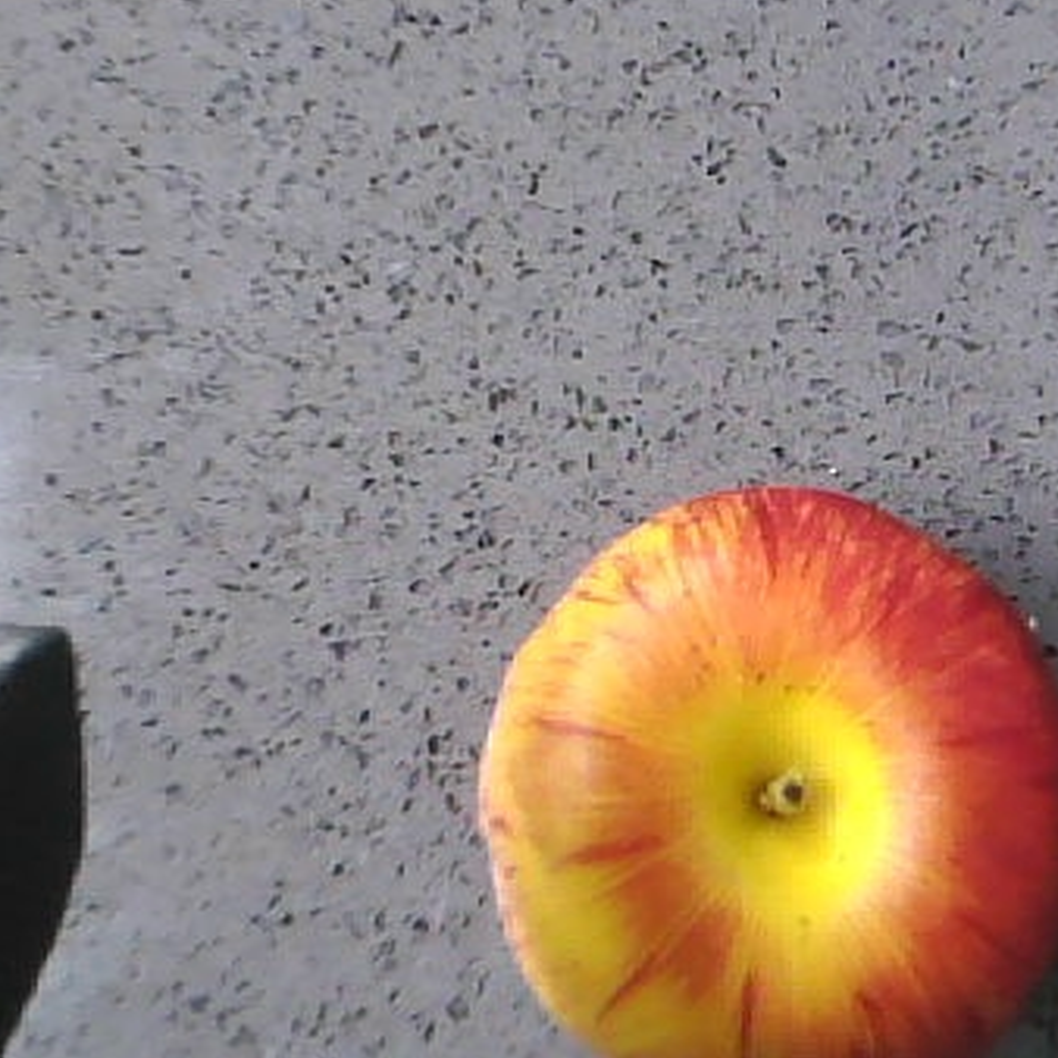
Q1. Ignore everything else; how wide is the apple? Tell me briefly.
A1. It's about 0.066 m across.

Q2. How far off is the apple from whoever took this picture? Tell me briefly.
A2. Looks like 0.169 m.

